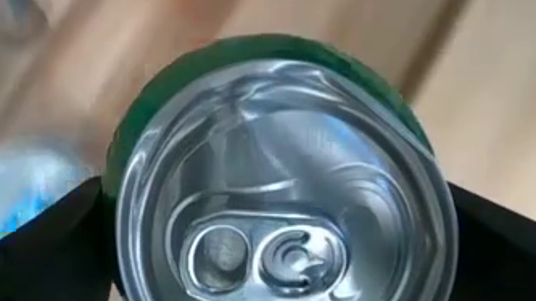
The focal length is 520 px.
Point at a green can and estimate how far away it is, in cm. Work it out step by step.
Location: (280, 221)
Opposite edges: (113, 216), (454, 216)
Span in the image = 454 - 113 = 341 px
Actual span ~ 5.5 cm
Depth = focal length * actual span / span in the image = 520 * 5.5 / 341 = 8.4 cm
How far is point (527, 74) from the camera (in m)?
0.33
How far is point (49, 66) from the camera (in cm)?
31.9
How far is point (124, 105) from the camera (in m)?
0.33
